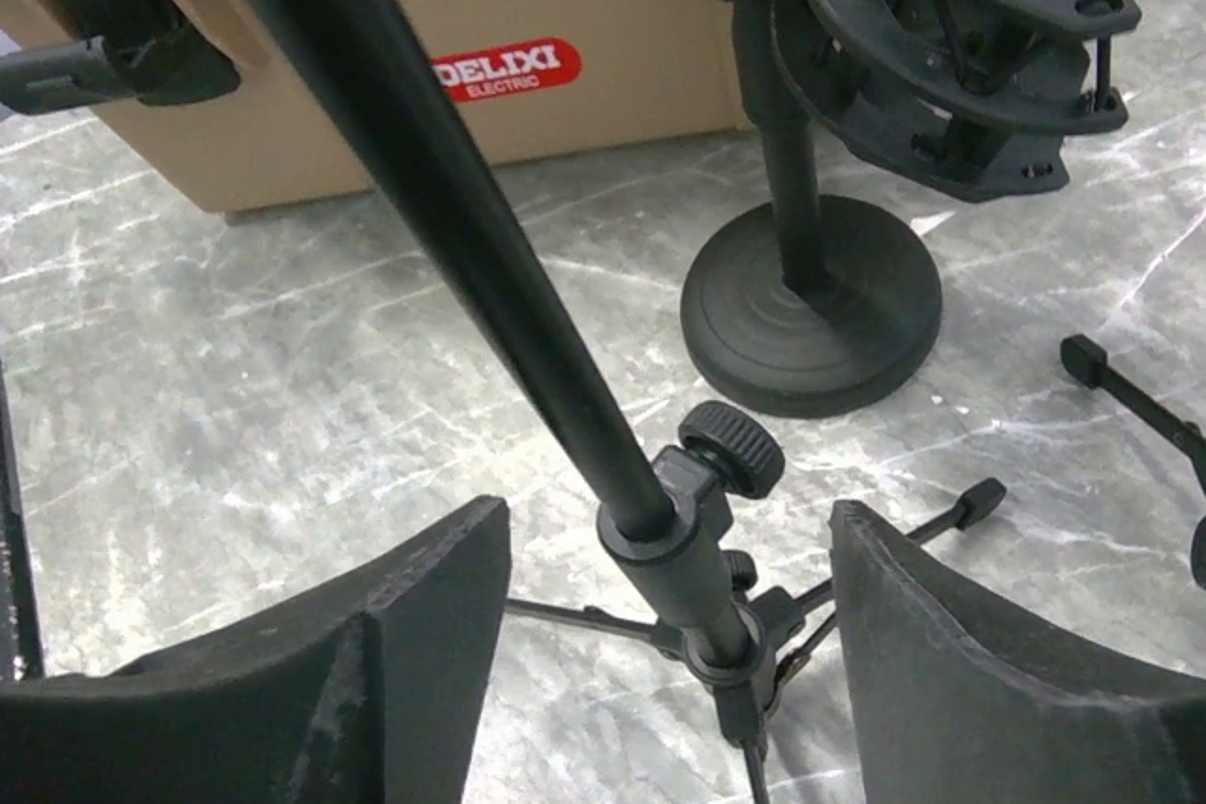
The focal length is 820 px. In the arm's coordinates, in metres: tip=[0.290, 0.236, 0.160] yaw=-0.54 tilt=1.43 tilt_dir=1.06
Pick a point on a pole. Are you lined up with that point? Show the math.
Pole: at (333, 15)
Spot straight below the gripper: (667, 517)
Gap right in the picture ≈ -0.003 m
Gap up in the picture ≈ -0.005 m, ignoring height (the point only appears above the landing spot because of the viewpoint)
Picture right, in the arm's axes = (cos(yaw), sin(yaw)) = (cos(-0.54), sin(-0.54)) = (0.858, -0.514)
Picture up, in the arm's axes = (-sin(yaw), cos(yaw)) = (0.514, 0.858)
Move = gap right × picture right + gap up × picture up = -0.003 × (0.858, -0.514) + (-0.005) × (0.514, 0.858) = (-0.005, -0.003) m
New position = tip + move = (0.290, 0.236) + (-0.005, -0.003) = (0.285, 0.233) m
Length of the move = √((-0.005)² + (-0.003)²) = 0.006 m
Lined up (within 0.02 m)? 0.006 < 0.02, so yes
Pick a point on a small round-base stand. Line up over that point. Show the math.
Small round-base stand: at (814, 288)
Spot straight below the gripper: (667, 517)
Gap right in the picture ≈ 0.030 m
Gap up in the picture ≈ 0.159 m
Picture right, in the arm's axes = (cos(yaw), sin(yaw)) = (cos(-0.54), sin(-0.54)) = (0.858, -0.514)
Picture up, in the arm's axes = (-sin(yaw), cos(yaw)) = (0.514, 0.858)
Move = gap right × picture right + gap up × picture up = 0.030 × (0.858, -0.514) + 0.159 × (0.514, 0.858) = (0.107, 0.121) m
New position = tip + move = (0.290, 0.236) + (0.107, 0.121) = (0.397, 0.357) m
Length of the move = √(0.107² + 0.121²) = 0.162 m
Lined up before the move (within 0.02 m)? 0.162 ≥ 0.02, so no
